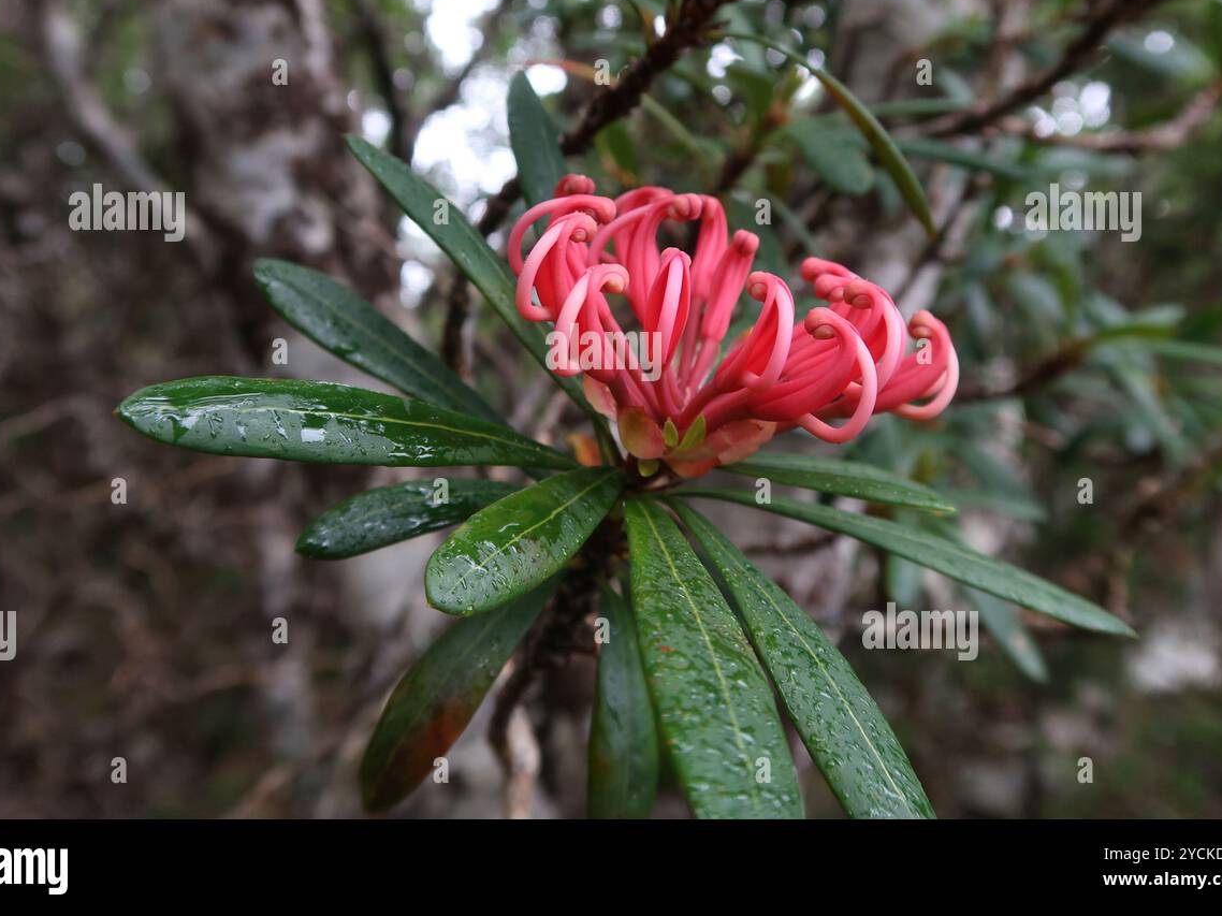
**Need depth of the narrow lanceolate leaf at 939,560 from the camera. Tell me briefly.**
Maybe 12.6 centimetres.

